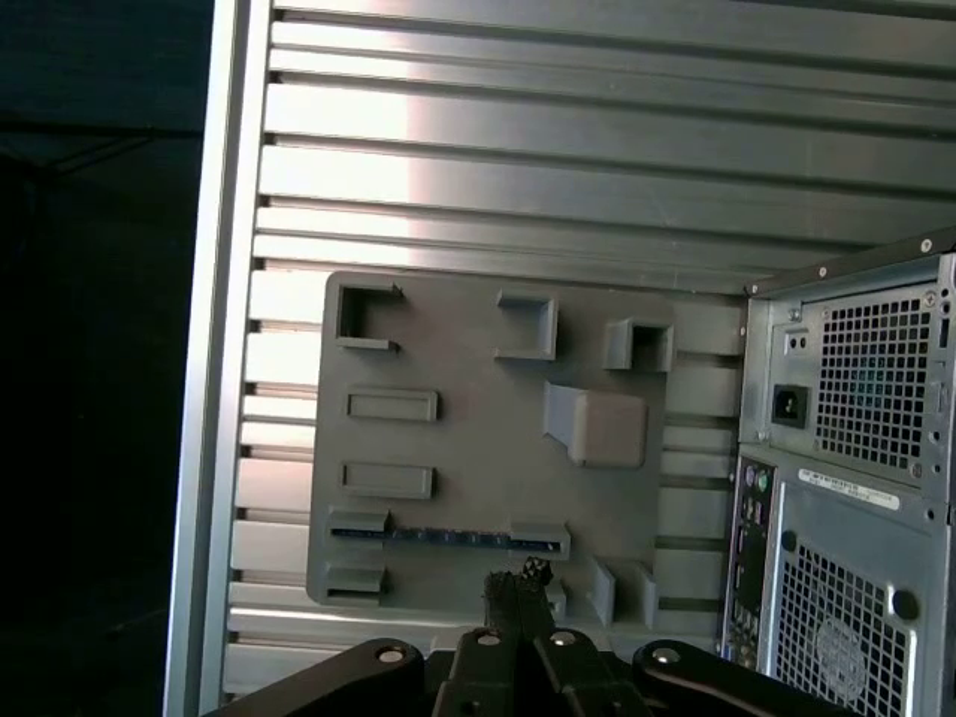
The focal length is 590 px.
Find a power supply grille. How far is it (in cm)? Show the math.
Position in the image: (871, 387)
Edge pixels: (865, 459), (879, 304)
Span in the image = √((879 - 865)² + (459 - 304)²) = 156 px
Physical span ≈ 7.4 cm
Distance from the camera = focal length · physical span / span in the image = 590 · 7.4 / 156 = 28.0 cm
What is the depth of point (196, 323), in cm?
37.4
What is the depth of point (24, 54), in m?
1.14
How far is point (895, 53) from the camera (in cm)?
38.1
